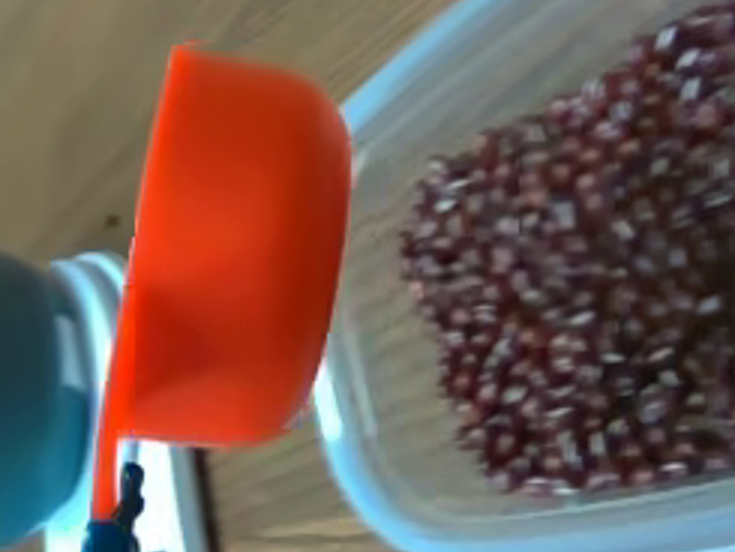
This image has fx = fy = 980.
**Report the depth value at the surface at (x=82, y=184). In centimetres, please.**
55.2 cm

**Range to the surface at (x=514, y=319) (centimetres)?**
25.1 cm

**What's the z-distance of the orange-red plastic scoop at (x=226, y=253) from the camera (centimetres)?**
13.3 cm

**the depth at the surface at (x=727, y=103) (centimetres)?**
22.4 cm

